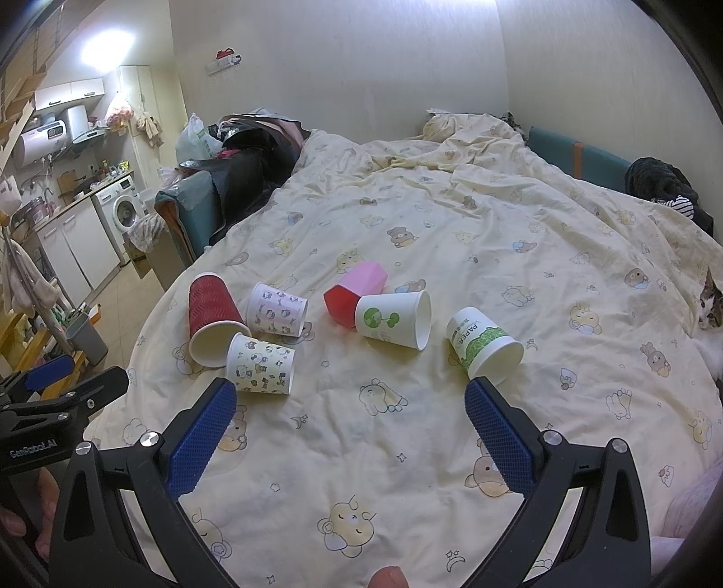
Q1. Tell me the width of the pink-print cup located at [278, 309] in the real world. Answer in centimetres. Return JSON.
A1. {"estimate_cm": 7.6}

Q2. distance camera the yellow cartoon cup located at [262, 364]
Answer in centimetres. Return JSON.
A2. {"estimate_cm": 28.2}

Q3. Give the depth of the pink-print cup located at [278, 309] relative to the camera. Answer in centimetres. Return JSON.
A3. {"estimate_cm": 34.8}

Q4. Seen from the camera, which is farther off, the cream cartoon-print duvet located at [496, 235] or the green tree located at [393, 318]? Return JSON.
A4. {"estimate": "cream cartoon-print duvet"}

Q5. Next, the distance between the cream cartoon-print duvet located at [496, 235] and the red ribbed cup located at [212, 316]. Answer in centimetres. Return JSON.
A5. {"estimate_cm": 52.2}

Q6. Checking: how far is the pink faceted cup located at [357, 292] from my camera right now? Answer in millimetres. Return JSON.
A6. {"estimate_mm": 358}

